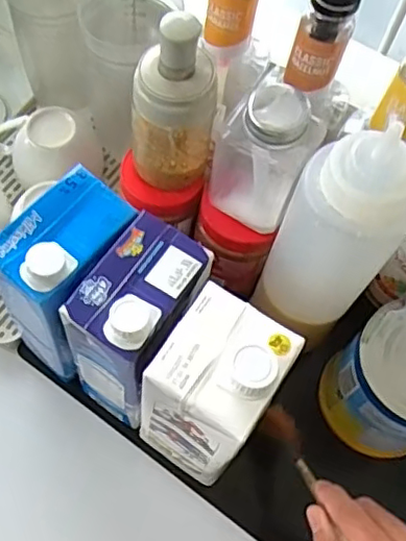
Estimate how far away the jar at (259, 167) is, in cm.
46.5
